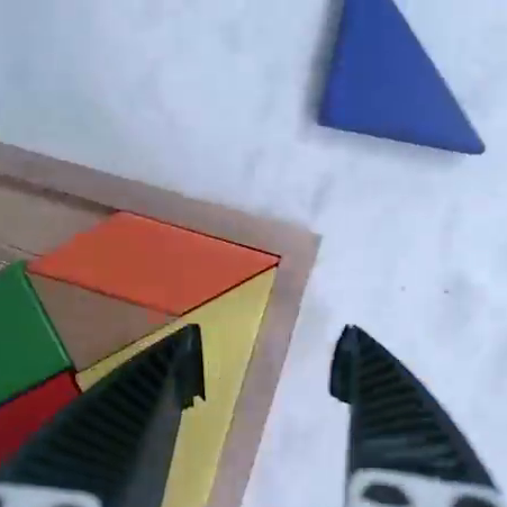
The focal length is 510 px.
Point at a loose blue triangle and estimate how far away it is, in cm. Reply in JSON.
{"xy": [387, 84], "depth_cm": 14.2}
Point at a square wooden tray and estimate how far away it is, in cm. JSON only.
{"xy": [293, 304], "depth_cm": 14.6}
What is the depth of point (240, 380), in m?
0.147
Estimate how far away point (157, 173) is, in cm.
15.4
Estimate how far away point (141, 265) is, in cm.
14.6
